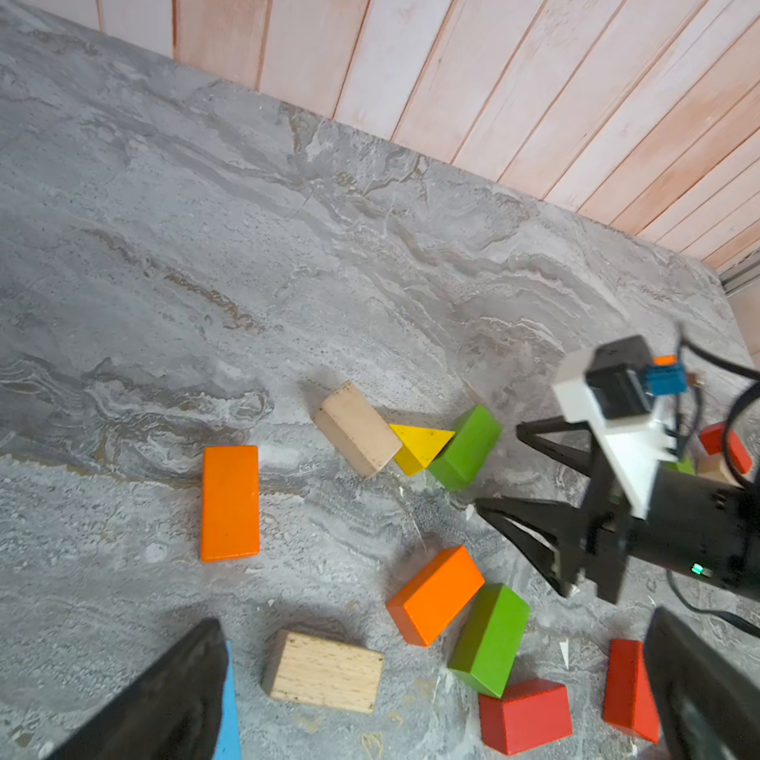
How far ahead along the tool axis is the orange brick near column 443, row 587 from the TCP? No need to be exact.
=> 0.13 m
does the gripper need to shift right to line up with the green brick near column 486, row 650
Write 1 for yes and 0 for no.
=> 1
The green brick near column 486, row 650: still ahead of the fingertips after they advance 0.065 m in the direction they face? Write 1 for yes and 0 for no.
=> 1
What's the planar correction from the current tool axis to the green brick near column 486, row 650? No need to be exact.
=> right by 0.03 m / down by 0.18 m
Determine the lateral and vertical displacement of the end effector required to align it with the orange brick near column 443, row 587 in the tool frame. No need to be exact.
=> right by 0.01 m / down by 0.15 m
